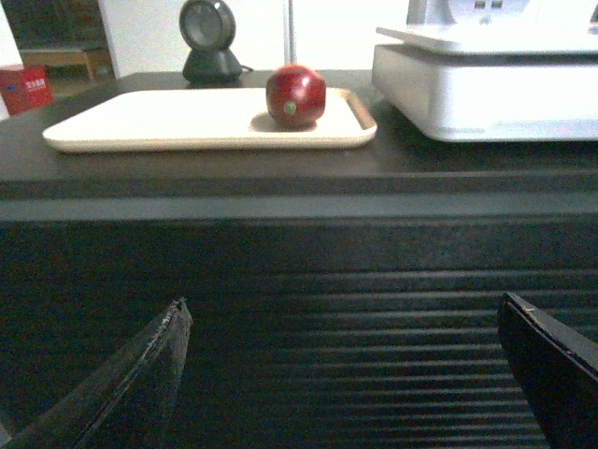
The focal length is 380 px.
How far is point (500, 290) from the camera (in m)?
0.328
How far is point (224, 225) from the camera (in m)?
0.293
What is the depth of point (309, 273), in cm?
31.6
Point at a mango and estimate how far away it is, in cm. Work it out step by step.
Location: (296, 96)
Edge pixels: (265, 95), (325, 95)
Span in pixels = 325 − 265 = 60 px
Physical span ≈ 5.8 cm
Depth = focal length × physical span / span in pixels = 380 × 5.8 / 60 = 36.7 cm
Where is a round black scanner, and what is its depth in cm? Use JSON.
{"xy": [210, 42], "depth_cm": 63.8}
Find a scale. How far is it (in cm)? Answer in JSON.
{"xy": [486, 89], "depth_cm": 27.7}
